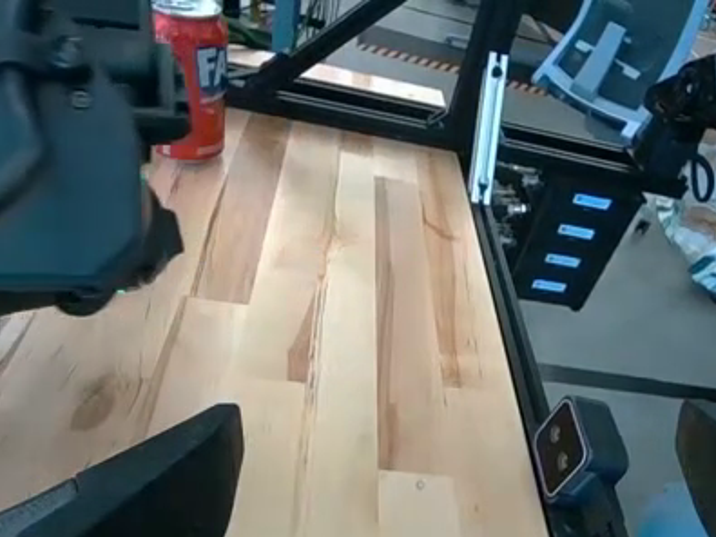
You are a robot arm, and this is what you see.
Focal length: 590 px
horizontal and vertical end effector correction for the red can - 171 mm left, 116 mm up.
the red can observed depth - 446 mm.
